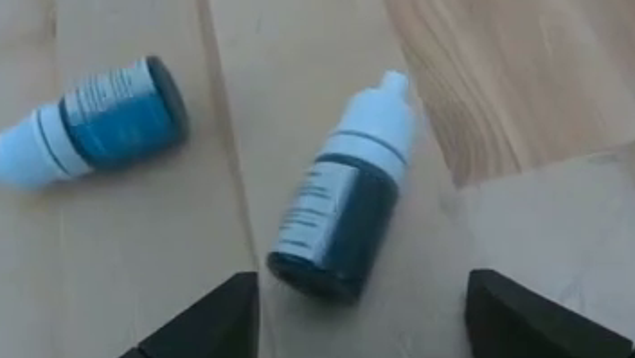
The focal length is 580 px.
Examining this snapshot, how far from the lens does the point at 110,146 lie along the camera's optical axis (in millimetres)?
122

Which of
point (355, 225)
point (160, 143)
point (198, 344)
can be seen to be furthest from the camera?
point (160, 143)

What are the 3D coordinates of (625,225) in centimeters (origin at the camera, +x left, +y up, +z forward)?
(-5.5, -0.8, 10.5)

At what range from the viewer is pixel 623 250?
103mm

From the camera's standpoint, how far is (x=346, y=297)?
0.341 ft

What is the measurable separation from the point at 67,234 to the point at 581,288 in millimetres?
102

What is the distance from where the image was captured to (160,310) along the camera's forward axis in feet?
0.37

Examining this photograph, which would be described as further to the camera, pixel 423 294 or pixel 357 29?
pixel 357 29

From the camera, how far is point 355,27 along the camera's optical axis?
0.14 meters

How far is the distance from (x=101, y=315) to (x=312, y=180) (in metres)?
0.05

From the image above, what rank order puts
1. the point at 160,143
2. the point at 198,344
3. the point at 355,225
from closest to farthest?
the point at 198,344 < the point at 355,225 < the point at 160,143

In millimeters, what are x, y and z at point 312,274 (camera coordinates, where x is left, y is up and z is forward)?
(1, -17, 101)

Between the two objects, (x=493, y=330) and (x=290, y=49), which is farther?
(x=290, y=49)

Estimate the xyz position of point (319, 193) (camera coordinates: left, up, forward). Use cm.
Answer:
(0.0, -0.3, 10.5)

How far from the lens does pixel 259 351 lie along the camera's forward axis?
106mm

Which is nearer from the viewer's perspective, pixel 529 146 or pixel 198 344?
pixel 198 344

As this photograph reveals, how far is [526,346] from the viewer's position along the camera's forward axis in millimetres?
83

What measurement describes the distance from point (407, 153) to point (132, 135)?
56 millimetres

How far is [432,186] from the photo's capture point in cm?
11.4

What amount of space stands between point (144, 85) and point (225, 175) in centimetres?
2.5

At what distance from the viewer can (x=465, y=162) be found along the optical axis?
0.377 feet

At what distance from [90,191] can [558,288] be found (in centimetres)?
9.7

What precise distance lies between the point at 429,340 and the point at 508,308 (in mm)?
18
